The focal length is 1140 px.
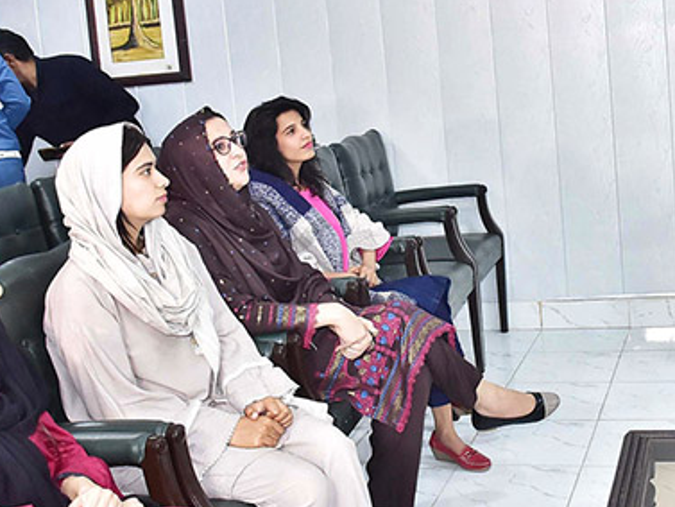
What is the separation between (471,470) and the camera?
375 cm

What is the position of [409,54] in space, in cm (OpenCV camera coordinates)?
(34, -93, 534)

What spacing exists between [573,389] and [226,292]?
171 centimetres

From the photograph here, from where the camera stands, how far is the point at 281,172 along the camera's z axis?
4.04 metres

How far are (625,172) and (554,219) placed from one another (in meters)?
0.40

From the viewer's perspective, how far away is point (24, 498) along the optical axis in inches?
87.6

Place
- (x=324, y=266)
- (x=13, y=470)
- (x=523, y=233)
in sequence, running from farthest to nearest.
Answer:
(x=523, y=233) > (x=324, y=266) > (x=13, y=470)

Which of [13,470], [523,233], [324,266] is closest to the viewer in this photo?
[13,470]

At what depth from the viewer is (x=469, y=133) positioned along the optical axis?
17.4 ft

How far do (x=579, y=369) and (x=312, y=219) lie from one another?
1406 mm

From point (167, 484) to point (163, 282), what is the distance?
575mm

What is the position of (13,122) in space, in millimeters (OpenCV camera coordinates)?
(-1316, -540, 4896)

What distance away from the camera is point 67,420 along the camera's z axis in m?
2.79

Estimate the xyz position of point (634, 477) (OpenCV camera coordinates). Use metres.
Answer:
(0.65, 0.49, 2.47)

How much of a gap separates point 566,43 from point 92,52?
2.38 metres

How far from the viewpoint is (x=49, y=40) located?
5.95m

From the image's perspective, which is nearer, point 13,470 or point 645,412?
point 13,470

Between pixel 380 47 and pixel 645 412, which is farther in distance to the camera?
pixel 380 47

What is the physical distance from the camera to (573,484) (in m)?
3.54

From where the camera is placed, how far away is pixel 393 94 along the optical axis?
5.40 meters

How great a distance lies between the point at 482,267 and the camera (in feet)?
15.8

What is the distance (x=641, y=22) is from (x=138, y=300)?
3048mm

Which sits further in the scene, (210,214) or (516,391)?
(516,391)
